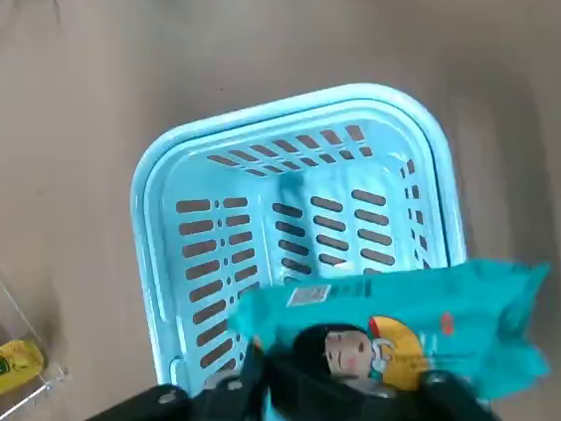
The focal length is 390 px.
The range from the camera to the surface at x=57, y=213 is 22.6 inches.
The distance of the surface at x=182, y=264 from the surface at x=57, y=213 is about 13.5 inches.
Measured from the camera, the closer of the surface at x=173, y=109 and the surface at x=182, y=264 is the surface at x=182, y=264.
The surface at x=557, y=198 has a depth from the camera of 14.5 inches.
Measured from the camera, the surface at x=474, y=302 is 4.5 inches away.
